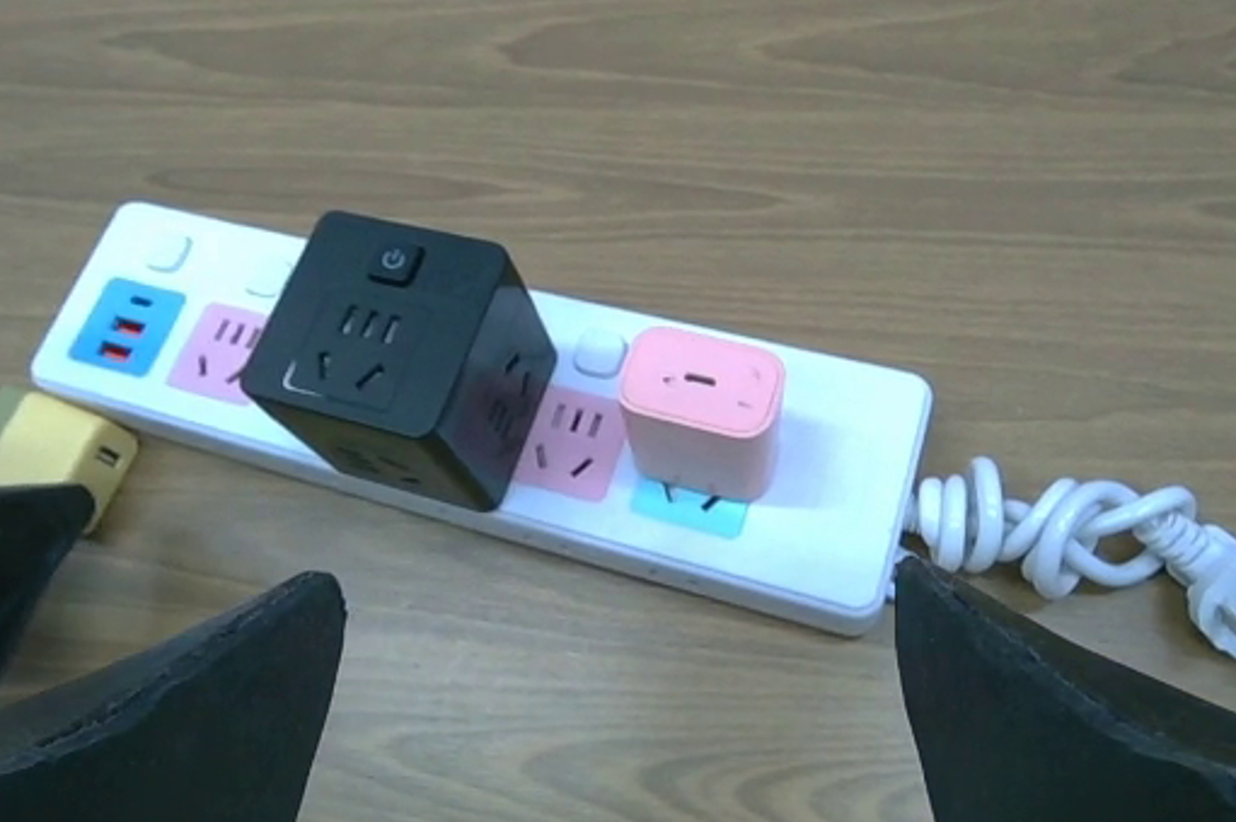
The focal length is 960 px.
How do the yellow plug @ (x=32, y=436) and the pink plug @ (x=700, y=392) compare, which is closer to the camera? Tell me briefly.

The pink plug, by the look of it.

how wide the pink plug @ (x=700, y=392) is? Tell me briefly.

Roughly 4.1 cm.

